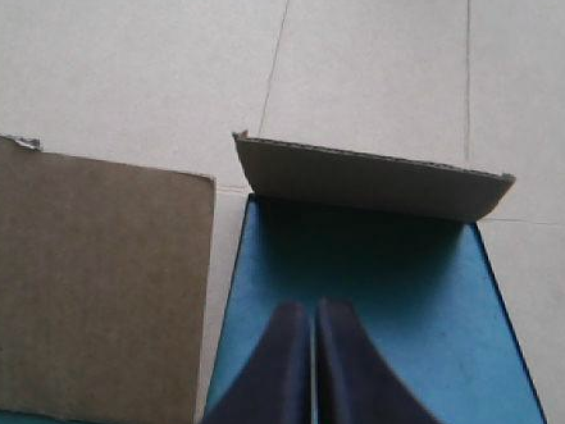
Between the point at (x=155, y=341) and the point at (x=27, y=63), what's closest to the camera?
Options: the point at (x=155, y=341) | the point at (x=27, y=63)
the point at (x=155, y=341)
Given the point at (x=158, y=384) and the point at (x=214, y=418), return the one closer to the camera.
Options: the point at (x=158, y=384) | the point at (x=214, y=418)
the point at (x=214, y=418)
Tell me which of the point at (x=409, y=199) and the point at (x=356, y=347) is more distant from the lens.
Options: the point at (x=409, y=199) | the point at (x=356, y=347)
the point at (x=409, y=199)
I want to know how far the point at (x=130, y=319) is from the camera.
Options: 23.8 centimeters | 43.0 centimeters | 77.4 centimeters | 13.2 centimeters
23.8 centimeters
